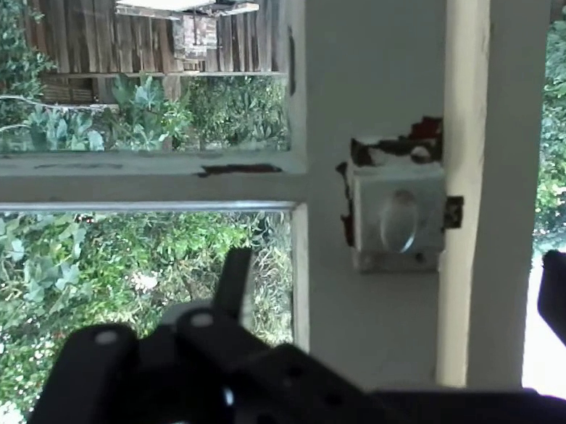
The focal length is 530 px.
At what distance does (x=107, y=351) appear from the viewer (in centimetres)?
10.3

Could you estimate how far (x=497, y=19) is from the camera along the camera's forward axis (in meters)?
0.27

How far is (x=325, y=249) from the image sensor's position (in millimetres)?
190

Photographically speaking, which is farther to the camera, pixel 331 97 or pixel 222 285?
pixel 331 97

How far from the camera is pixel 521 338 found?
303 mm

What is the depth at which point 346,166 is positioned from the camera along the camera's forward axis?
18.3cm

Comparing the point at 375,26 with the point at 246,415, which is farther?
the point at 375,26

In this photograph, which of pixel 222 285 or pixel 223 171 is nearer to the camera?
pixel 222 285

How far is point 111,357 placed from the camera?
10.1 centimetres

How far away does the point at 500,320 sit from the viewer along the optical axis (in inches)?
11.79

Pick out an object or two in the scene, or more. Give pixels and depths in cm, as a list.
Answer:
- knob [399, 221]: 16.0 cm

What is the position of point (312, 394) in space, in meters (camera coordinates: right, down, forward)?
(0.005, 0.029, 0.085)

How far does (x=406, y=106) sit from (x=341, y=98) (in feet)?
0.07

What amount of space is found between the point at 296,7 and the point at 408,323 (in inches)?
4.71

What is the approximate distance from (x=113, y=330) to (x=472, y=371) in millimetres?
255

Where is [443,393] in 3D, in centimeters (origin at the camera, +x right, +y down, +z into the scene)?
(2.9, 3.2, 9.4)

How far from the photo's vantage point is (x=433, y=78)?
0.578ft

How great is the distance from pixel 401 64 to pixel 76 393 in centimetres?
13.8
